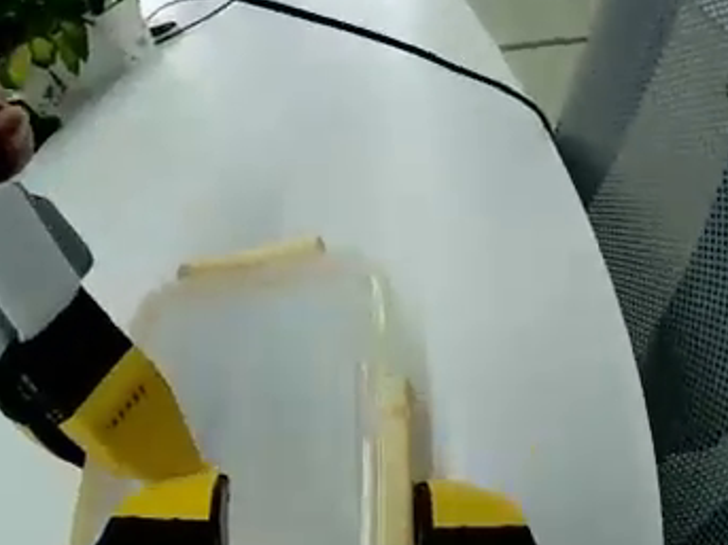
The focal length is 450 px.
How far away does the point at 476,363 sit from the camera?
7.98 inches

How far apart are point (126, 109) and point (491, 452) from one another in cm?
55.7

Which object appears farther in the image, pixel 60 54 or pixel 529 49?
pixel 529 49

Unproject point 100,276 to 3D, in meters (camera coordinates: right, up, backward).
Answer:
(-0.203, -0.003, -0.306)

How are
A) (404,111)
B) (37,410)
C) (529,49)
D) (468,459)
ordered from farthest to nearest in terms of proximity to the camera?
1. (529,49)
2. (404,111)
3. (468,459)
4. (37,410)

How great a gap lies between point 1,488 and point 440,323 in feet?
1.028

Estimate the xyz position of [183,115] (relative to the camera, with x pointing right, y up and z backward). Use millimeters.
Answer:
(-187, 167, -426)

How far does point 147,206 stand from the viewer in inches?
13.50

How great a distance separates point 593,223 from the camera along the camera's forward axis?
0.276 meters

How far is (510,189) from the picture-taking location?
0.853 ft

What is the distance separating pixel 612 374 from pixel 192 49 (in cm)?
63.5

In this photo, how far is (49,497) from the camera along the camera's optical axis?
20.1cm

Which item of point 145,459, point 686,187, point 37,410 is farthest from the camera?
point 686,187

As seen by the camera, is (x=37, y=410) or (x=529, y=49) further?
(x=529, y=49)

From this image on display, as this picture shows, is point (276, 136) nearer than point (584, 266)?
No

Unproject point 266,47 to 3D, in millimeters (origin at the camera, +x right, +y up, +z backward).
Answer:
(-111, 268, -478)

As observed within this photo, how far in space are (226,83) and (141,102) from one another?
13.8 cm

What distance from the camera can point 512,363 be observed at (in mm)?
198

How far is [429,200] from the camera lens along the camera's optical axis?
26.9 centimetres

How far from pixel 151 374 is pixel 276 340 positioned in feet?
0.438

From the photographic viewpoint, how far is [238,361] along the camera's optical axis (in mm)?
233

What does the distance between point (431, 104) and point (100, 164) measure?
35.0cm

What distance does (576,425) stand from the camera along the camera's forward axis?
17.3 cm
